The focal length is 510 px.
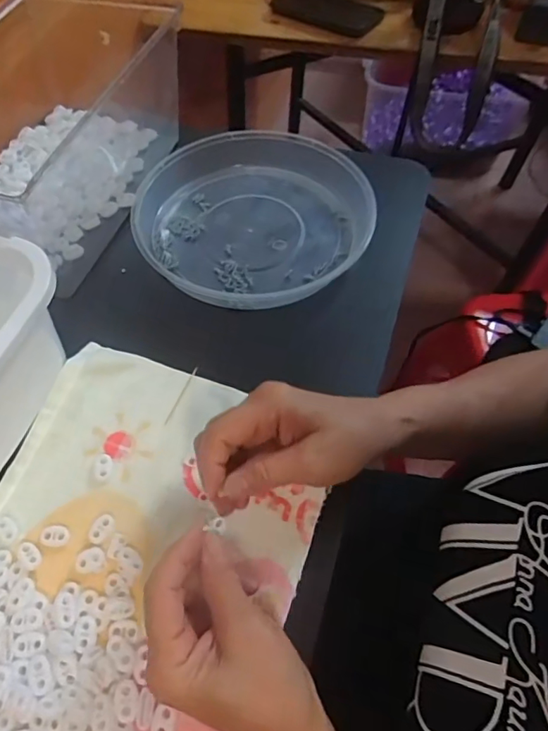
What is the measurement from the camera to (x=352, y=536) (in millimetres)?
421

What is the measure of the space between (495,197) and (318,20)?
1166 mm

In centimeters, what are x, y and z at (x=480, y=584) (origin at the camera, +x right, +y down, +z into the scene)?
(11.0, 12.2, 31.4)

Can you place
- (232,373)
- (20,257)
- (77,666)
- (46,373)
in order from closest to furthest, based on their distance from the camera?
1. (77,666)
2. (20,257)
3. (46,373)
4. (232,373)

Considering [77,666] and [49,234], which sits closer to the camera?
[77,666]

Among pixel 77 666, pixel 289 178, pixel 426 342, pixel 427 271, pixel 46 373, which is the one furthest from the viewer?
pixel 427 271

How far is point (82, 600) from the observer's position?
341 mm

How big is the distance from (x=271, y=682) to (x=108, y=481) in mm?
195

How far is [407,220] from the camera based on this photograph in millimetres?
547

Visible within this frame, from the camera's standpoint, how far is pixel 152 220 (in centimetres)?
53.0

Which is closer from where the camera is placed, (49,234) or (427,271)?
(49,234)

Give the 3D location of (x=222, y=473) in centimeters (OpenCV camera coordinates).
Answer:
(-3.6, 6.6, 31.8)

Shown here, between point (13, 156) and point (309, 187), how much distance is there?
34.8cm

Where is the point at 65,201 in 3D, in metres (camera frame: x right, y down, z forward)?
(-0.236, -0.184, 0.536)

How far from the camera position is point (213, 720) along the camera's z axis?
256mm

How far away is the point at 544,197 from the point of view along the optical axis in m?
1.802

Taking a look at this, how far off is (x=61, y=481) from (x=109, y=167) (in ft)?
1.212

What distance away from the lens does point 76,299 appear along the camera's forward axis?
1.559 feet

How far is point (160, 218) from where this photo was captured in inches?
21.07

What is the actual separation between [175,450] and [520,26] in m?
0.773

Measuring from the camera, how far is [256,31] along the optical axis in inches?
31.69

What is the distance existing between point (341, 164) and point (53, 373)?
366 mm
